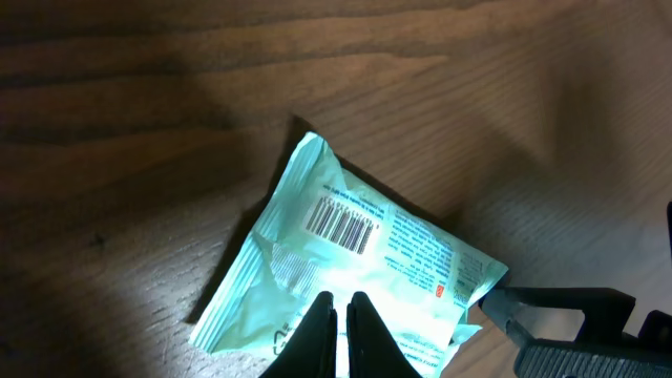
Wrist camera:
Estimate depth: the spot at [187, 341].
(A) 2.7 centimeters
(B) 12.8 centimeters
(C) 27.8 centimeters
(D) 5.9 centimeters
(B)
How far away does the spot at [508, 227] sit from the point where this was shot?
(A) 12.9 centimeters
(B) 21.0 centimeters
(B)
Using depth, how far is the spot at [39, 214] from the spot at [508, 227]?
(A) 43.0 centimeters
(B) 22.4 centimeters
(B)
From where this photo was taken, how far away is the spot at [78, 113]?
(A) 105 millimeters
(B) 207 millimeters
(A)
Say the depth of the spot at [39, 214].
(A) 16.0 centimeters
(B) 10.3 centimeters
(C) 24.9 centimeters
(B)
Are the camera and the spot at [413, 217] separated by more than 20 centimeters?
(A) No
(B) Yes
(A)
